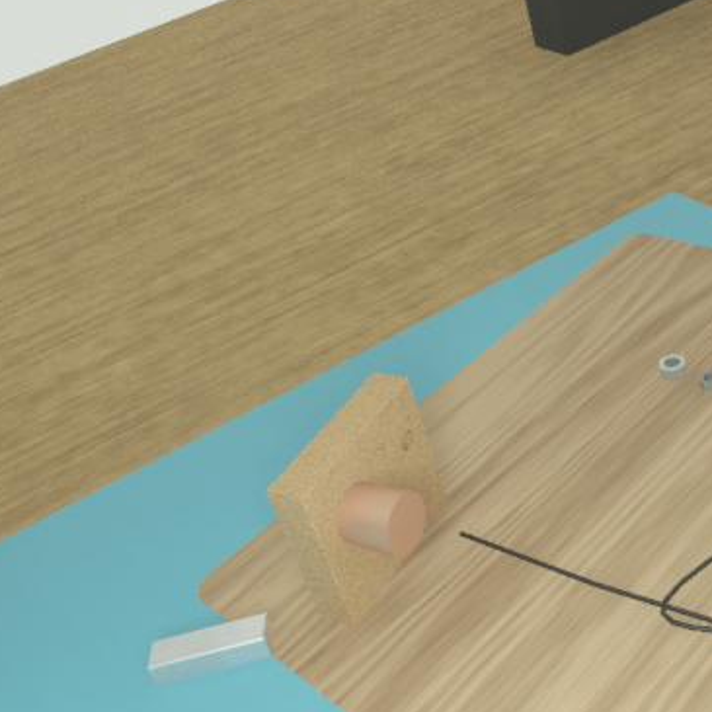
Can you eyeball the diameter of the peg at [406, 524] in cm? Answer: 4.0 cm
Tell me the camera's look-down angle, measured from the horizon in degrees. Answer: 32°
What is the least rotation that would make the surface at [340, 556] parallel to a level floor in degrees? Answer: 90°
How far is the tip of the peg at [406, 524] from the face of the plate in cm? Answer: 3.7 cm
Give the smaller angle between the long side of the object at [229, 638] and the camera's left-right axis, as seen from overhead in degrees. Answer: 1°
